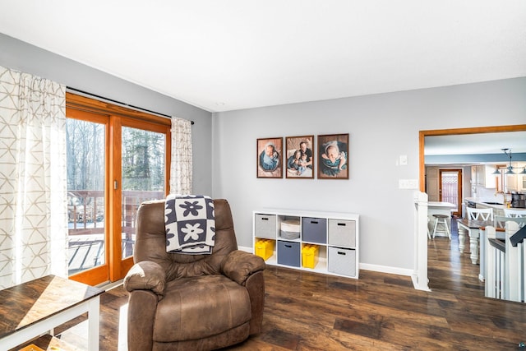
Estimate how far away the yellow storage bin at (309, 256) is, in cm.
342.2
